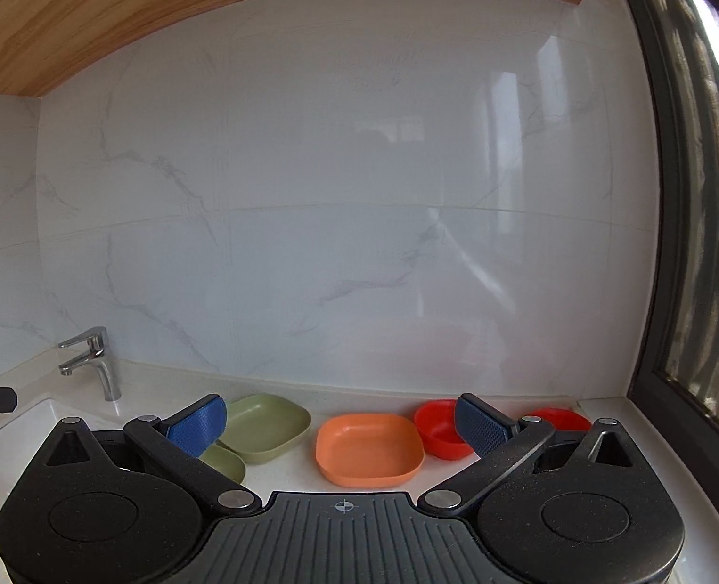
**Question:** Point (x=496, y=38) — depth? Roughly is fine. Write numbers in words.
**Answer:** thirty-nine centimetres

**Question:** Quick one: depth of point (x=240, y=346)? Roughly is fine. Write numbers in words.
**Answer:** fifty-seven centimetres

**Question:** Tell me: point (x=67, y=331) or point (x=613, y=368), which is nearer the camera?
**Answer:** point (x=613, y=368)

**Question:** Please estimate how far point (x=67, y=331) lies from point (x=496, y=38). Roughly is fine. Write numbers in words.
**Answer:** one hundred six centimetres

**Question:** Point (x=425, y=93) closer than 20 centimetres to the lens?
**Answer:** no

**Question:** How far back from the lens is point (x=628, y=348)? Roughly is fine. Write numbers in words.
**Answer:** forty-seven centimetres

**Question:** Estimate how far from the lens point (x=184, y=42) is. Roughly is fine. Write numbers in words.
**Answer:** forty-five centimetres

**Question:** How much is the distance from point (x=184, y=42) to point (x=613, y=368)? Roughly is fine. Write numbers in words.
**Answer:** ninety-five centimetres

